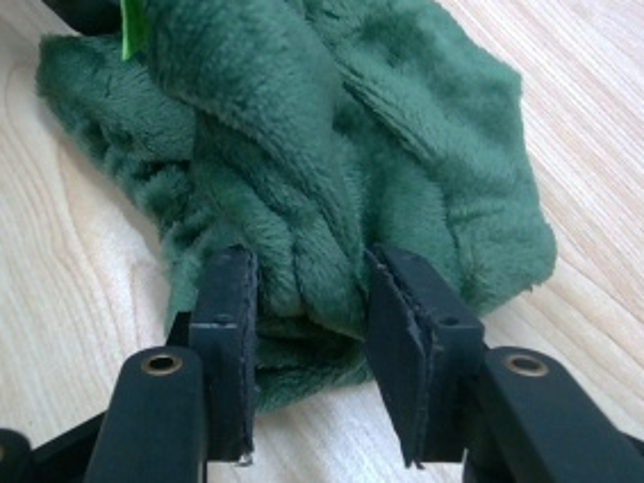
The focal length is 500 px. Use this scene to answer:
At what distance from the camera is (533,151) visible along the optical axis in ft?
0.66

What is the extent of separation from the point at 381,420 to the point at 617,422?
0.07m

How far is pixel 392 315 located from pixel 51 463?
0.184ft

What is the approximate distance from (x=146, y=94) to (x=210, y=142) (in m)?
0.05

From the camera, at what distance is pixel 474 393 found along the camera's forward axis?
7.3cm

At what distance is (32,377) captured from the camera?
129mm

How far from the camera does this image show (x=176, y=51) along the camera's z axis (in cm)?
9.4

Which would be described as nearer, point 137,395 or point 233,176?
point 137,395

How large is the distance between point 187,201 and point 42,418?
0.07 m

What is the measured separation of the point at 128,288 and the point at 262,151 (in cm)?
7.6

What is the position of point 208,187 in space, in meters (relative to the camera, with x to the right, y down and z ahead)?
(-0.026, -0.012, 0.110)

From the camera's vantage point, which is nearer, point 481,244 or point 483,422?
point 483,422

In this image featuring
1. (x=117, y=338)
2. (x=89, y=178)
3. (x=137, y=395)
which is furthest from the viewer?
(x=89, y=178)

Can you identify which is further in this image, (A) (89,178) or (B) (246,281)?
(A) (89,178)

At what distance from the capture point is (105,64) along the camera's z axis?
0.15 metres

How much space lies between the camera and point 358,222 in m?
0.10

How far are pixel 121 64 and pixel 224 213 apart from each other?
7.6 cm

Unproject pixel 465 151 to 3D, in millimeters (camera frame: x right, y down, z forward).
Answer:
(32, -21, 118)

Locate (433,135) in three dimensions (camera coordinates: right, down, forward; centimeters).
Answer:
(2.5, -2.4, 11.5)

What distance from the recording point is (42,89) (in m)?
0.16

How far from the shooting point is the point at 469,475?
0.241 ft

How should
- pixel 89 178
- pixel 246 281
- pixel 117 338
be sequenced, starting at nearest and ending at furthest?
pixel 246 281
pixel 117 338
pixel 89 178

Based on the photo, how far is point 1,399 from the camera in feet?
0.41
